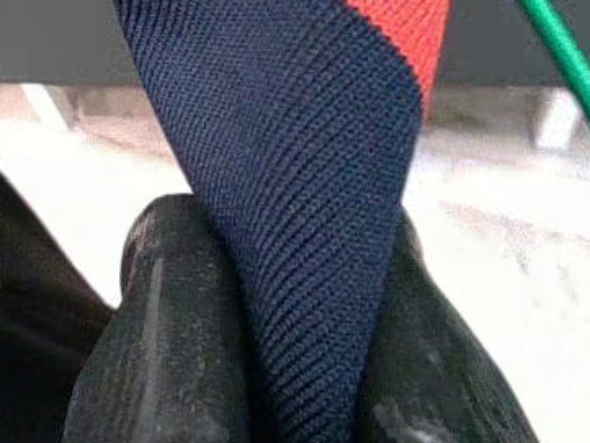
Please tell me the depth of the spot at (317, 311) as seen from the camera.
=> 2.4 in
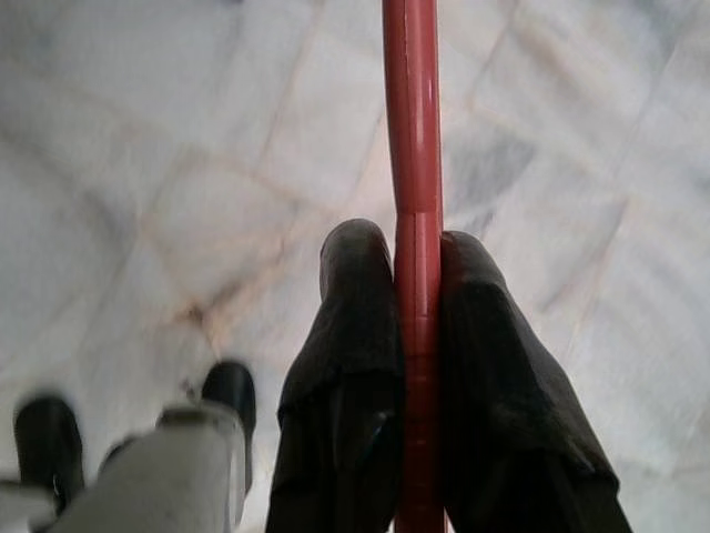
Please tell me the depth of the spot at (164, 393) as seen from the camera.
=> 23.2 in
